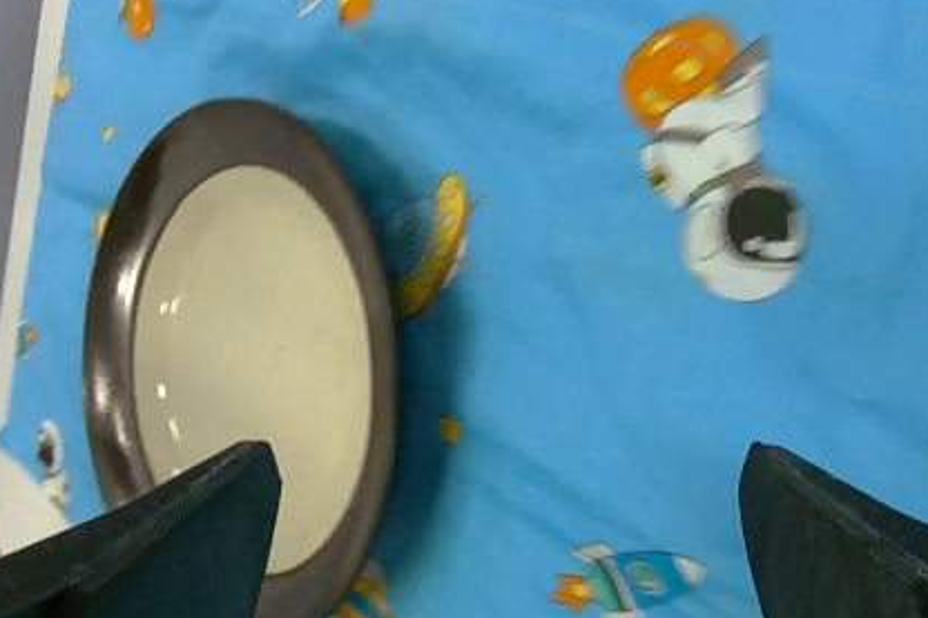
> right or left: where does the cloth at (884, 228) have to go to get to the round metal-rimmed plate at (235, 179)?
left
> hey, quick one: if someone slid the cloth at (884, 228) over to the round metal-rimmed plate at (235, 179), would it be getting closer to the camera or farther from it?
farther
